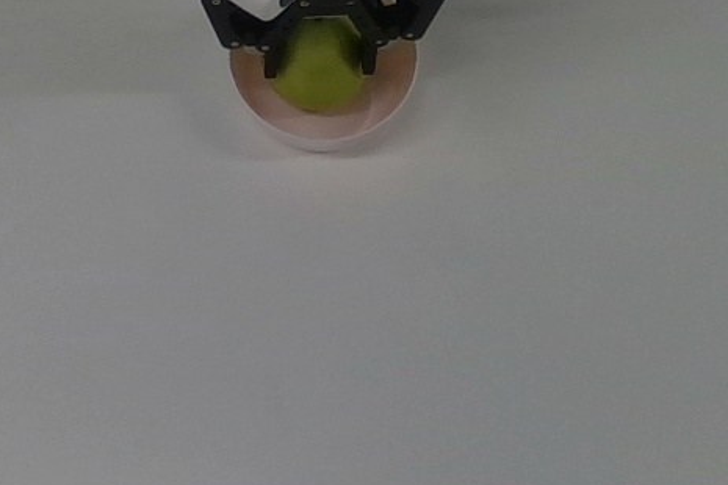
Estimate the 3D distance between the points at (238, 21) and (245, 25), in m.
0.005
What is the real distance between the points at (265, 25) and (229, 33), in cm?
2.1
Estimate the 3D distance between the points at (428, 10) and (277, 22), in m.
0.087
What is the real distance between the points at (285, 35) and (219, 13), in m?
0.042
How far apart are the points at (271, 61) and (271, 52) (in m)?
0.012
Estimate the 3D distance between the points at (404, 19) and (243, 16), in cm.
9.5
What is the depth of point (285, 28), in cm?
79.7
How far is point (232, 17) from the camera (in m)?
0.791
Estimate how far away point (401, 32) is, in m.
0.821
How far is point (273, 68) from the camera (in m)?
0.847
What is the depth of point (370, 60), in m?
0.850
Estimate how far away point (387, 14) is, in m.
0.828
